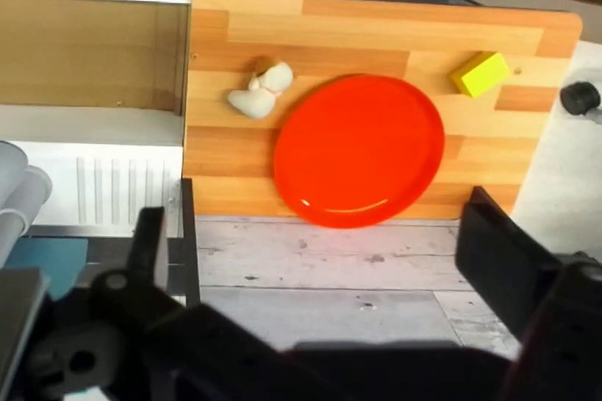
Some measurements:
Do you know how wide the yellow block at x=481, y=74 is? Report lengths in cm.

I'd say 3.8 centimetres.

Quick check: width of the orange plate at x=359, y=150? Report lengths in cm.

I'd put it at 18.6 centimetres.

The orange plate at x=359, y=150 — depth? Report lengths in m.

About 0.591 metres from the camera.

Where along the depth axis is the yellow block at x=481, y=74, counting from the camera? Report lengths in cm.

The depth is 55.0 centimetres.

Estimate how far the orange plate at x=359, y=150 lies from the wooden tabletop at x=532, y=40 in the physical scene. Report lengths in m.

Close to 0.206 metres.

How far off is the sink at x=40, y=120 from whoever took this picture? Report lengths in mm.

Somewhere near 621 millimetres.

